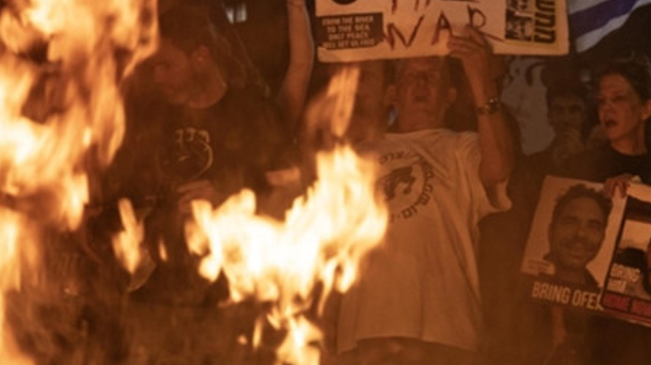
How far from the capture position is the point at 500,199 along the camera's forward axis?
517cm

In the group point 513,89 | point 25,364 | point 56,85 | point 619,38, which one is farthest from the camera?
point 619,38

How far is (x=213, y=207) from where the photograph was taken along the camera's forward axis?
4880 millimetres

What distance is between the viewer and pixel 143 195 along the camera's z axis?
16.4 ft

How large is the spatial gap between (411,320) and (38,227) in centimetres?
167

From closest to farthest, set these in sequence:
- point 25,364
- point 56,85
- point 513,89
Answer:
point 25,364, point 56,85, point 513,89

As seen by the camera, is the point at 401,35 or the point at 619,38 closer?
the point at 401,35

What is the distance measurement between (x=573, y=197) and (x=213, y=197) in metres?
1.63

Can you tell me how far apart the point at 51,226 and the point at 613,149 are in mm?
2553

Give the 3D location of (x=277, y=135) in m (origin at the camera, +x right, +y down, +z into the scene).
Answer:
(-0.21, -0.20, 5.07)

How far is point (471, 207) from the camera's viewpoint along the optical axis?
5.21m

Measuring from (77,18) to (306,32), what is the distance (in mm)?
1070

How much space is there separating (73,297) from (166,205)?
68cm

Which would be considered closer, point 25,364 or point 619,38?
point 25,364

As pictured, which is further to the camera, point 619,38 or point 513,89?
point 619,38

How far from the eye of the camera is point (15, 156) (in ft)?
16.4

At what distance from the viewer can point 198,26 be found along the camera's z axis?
16.9 ft

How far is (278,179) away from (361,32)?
103cm

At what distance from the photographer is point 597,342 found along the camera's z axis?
5135 mm

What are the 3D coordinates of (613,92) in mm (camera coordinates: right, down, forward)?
(1315, -413, 5384)

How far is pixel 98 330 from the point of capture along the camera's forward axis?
16.9 feet

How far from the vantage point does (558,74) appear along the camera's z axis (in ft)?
19.4

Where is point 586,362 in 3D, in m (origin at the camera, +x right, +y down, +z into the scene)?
(1.13, 0.78, 5.16)
